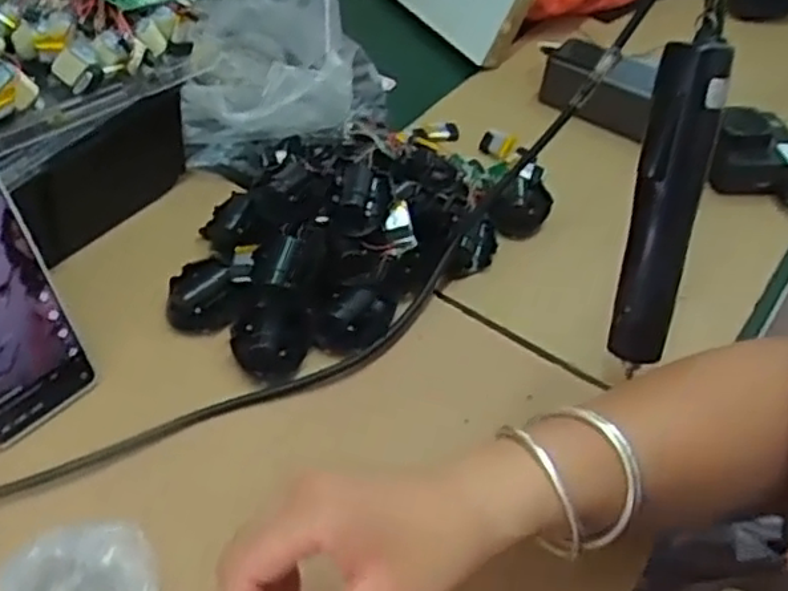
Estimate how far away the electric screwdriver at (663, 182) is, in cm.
48.1
